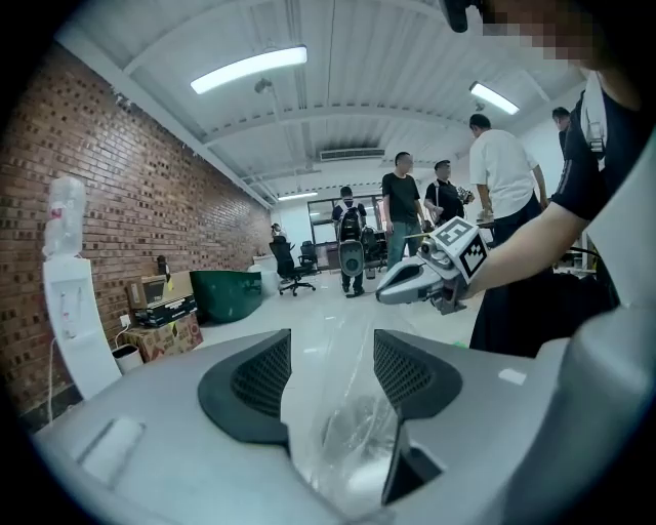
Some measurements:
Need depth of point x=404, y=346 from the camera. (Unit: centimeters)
About 6.9 cm
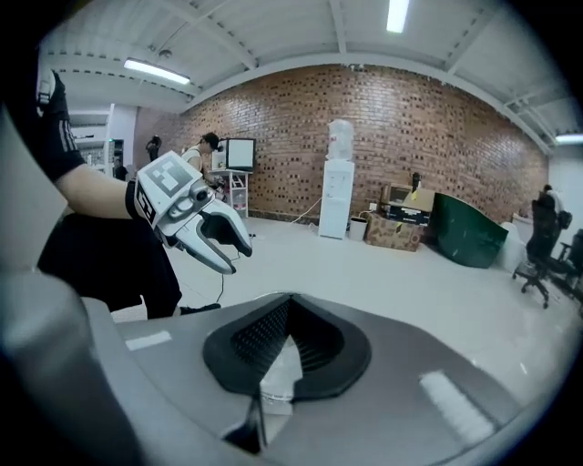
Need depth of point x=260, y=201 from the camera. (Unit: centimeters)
About 219.3 cm
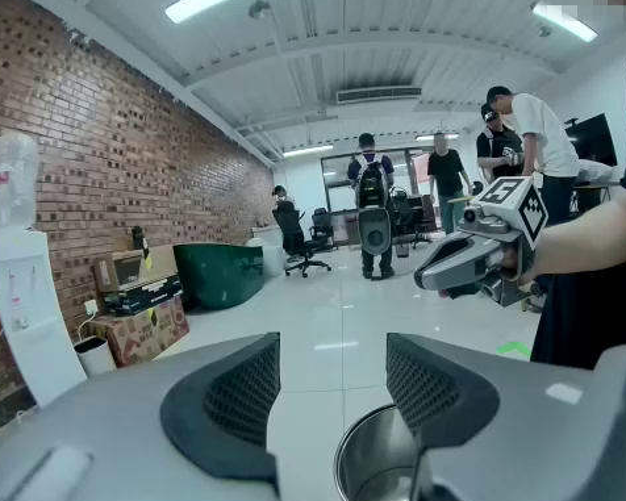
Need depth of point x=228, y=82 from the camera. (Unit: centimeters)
About 222.4 cm
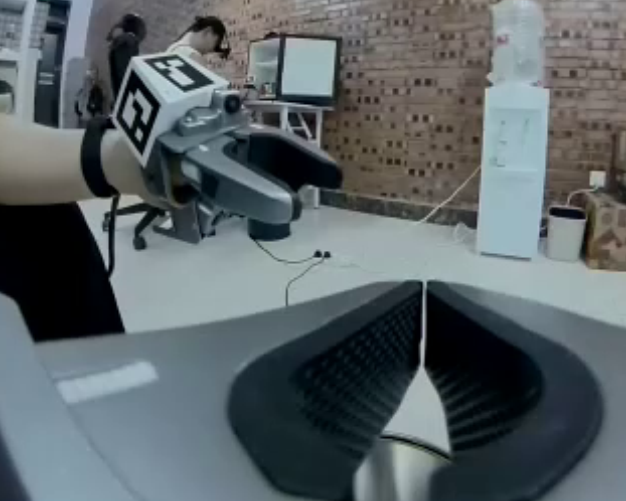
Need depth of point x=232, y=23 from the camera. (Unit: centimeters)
About 259.0 cm
